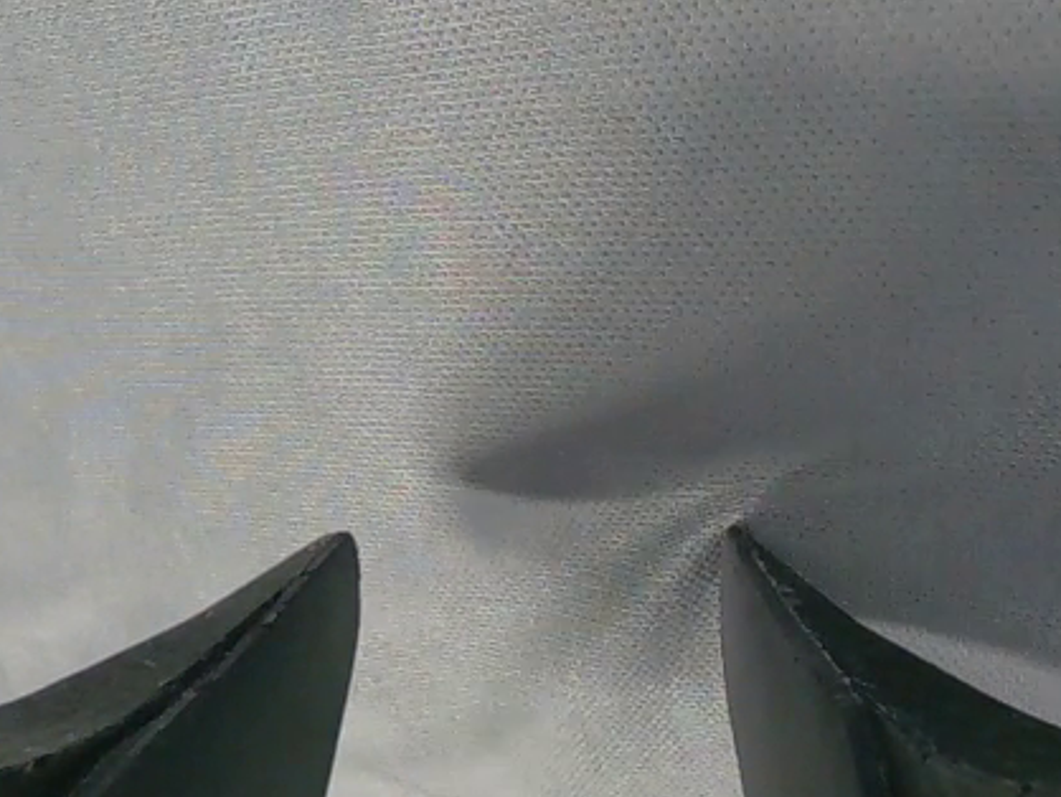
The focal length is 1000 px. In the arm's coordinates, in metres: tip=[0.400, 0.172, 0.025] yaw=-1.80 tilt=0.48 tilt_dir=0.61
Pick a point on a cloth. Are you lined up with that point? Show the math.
Cloth: at (531, 209)
Spot straight below the gripper: (564, 515)
Offset right in the image ≈ -0.005 m
Offset up in the image ≈ 0.050 m
Image right, in the arm's axes = (cos(yaw), sin(yaw)) = (cos(-1.80), sin(-1.80)) = (-0.227, -0.974)
Image up, in the arm's axes = (-sin(yaw), cos(yaw)) = (0.974, -0.227)
Move = offset right × image right + offset up × image up = -0.005 × (-0.227, -0.974) + 0.050 × (0.974, -0.227) = (0.050, -0.006) m
Goal = tip + move = (0.400, 0.172) + (0.050, -0.006) = (0.450, 0.166) m
Distance to move = √(0.050² + (-0.006)²) = 0.050 m
Lined up (within 0.02 m)? 0.050 ≥ 0.02, so no
